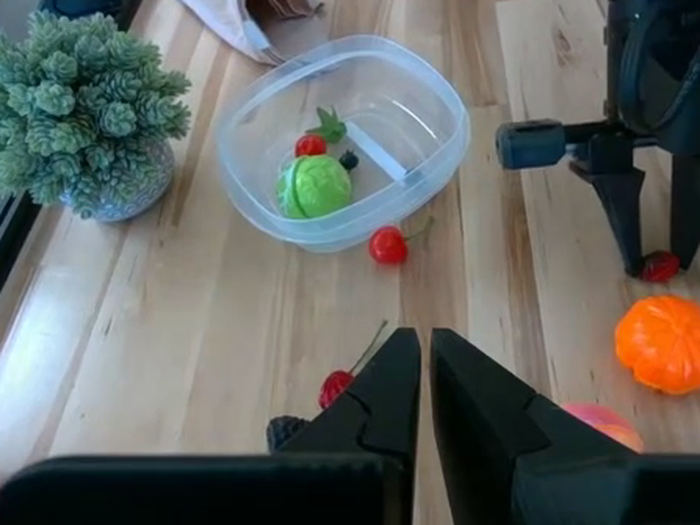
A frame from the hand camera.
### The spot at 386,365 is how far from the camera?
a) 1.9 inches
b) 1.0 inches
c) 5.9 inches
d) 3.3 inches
d)

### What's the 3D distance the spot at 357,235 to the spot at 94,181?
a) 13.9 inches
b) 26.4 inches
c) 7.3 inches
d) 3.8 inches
c)

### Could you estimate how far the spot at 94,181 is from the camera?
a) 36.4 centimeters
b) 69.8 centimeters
a)

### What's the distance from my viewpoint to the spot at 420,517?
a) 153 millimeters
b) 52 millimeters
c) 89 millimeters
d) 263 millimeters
d)

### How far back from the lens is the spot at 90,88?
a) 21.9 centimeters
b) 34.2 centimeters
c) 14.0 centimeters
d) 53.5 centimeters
b)

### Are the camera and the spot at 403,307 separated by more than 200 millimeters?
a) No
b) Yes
b)

